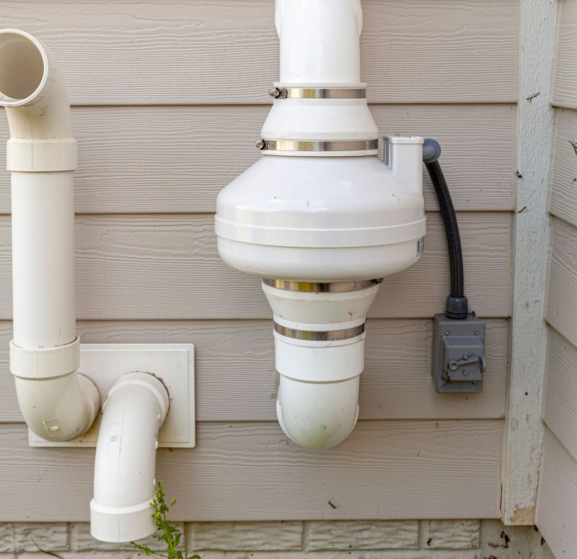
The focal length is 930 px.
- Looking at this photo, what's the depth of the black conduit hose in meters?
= 1.4
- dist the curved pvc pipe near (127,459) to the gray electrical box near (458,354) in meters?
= 0.5
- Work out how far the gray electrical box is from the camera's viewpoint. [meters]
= 1.4
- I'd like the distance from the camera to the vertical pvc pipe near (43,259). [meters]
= 1.3
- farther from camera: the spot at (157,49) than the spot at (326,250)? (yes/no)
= yes
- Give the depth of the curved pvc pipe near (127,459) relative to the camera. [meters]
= 1.3
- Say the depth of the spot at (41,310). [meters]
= 1.3
